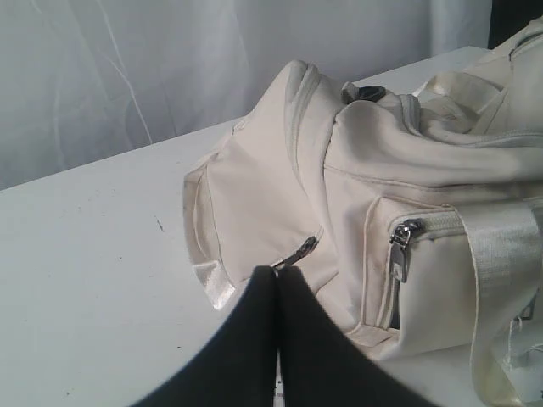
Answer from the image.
1. How far in front of the end effector tip, along its axis, is the cream webbing handle at pixel (502, 231)?
~78 mm
2. How far in front of the end effector tip, along its axis, is the zipper slider at pixel (400, 237)?
~86 mm
3. How far in front of the end effector tip, along its axis, is the bag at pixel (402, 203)?
~97 mm
4. From the wrist camera view, is the bag on the gripper's left side? (Y/N)
N
5. What side-to-side motion aligns the claw with the zipper slider at pixel (400, 237)?
Right: 63 mm
